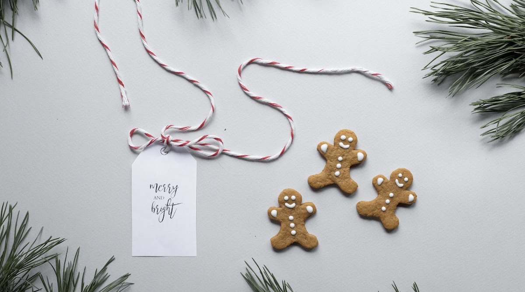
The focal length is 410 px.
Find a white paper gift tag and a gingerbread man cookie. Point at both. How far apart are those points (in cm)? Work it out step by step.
White paper gift tag: at (163, 203), depth ≈ 32.0 cm
Gingerbread man cookie: at (338, 162), depth ≈ 31.5 cm
Offset across the image ≈ 13.8 cm
Depth offset = 32.0 - 31.5 = 0.5 cm
Distance = √(offset across the image² + depth offset²) = √(13.8² + 0.5²) = 13.8 cm
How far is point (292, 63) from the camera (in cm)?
32.2
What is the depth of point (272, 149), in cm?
32.1
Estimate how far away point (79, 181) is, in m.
0.322
